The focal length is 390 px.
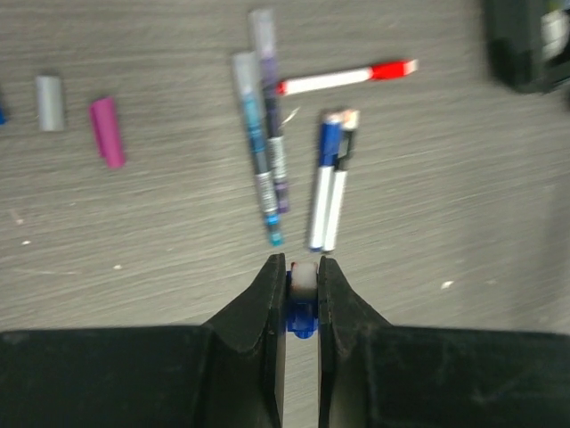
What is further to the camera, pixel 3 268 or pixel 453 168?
pixel 453 168

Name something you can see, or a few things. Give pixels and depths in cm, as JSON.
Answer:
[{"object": "grained table", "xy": [481, 223], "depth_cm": 38.1}, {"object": "stubby blue cap", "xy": [301, 315], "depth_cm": 11.7}]

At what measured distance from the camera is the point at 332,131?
0.936 feet

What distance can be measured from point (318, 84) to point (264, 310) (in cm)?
22.4

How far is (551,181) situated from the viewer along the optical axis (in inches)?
15.71

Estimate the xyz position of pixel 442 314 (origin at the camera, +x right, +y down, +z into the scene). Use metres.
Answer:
(0.168, 0.107, 0.399)

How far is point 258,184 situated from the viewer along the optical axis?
28.7 centimetres

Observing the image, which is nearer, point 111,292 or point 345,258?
point 111,292

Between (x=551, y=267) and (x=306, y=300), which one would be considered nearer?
(x=306, y=300)

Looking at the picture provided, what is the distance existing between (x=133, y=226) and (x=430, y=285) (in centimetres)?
28.3

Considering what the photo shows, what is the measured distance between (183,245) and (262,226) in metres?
0.06

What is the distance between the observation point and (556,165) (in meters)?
0.40

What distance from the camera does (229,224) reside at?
0.29m

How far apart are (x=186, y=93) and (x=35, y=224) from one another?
0.13 meters

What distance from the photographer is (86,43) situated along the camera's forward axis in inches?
9.15

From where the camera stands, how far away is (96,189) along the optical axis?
0.842 feet

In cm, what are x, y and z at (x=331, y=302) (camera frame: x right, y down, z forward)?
(1.1, 2.2, 9.3)

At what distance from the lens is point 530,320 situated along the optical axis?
45.6 centimetres
